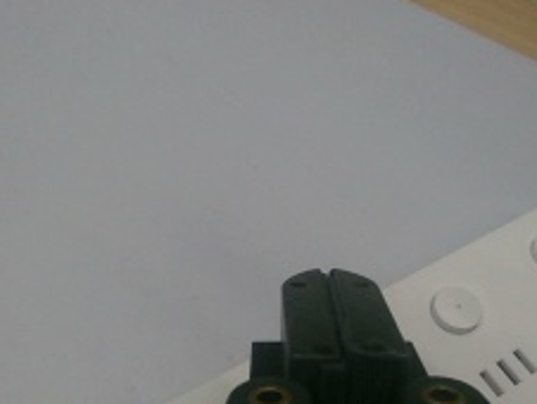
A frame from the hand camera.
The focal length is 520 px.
Suppose the fingers open to 2.6 centimetres. Is the round button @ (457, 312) narrow enough to slip between them? Write 1 for yes and 0 for no.

1

Picture the camera frozen in place: which way must the round button move to reach the horizontal centre of the image?

left

